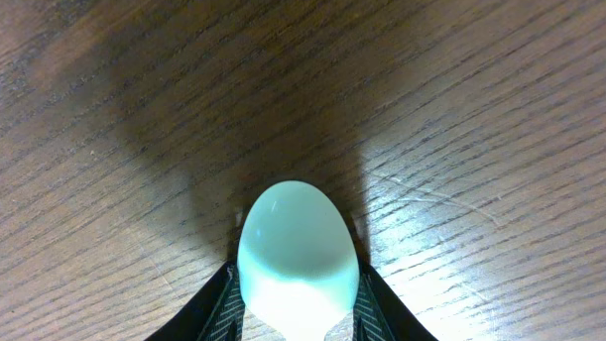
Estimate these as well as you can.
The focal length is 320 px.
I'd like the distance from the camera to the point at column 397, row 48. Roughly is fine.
around 7 cm
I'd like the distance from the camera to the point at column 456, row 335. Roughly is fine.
around 11 cm
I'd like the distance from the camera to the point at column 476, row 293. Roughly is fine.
around 10 cm
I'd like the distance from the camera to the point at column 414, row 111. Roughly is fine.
around 7 cm
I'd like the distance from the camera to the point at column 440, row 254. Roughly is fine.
around 9 cm
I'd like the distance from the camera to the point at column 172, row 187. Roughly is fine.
around 8 cm
